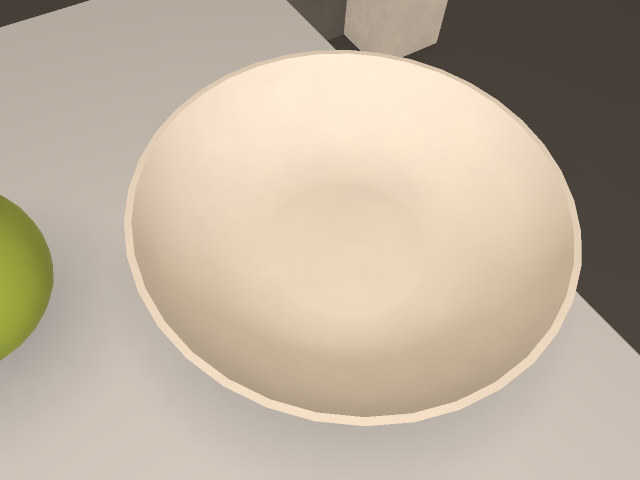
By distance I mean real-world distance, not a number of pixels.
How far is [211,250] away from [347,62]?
12.5 cm

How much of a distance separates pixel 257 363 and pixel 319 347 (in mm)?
32

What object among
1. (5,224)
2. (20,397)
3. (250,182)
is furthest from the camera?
(250,182)

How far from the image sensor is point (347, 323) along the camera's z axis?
24.2cm

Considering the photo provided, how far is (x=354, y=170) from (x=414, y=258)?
6.2cm

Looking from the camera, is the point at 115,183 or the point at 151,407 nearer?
the point at 151,407

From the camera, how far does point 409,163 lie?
0.29 metres

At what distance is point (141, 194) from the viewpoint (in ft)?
0.76

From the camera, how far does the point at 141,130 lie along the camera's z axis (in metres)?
0.31

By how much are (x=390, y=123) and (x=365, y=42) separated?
4.922 feet

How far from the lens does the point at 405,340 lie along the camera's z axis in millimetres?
236

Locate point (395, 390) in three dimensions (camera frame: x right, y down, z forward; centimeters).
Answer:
(3.0, 5.9, 20.8)

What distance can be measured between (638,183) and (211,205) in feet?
5.05

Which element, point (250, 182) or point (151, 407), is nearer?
point (151, 407)

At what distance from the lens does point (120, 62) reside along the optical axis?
33.7 cm

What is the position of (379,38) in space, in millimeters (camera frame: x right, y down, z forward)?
(181, -613, 1606)

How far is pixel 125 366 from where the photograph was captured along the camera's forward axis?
0.760ft

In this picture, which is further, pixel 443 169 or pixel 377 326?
pixel 443 169

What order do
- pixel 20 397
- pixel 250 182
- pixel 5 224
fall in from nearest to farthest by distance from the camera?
pixel 5 224
pixel 20 397
pixel 250 182

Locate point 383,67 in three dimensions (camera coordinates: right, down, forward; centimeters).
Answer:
(3.4, -9.3, 28.5)

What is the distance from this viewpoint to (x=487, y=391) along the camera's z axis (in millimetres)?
187

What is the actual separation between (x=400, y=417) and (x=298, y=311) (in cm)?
7.9

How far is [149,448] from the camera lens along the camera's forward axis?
0.702 ft
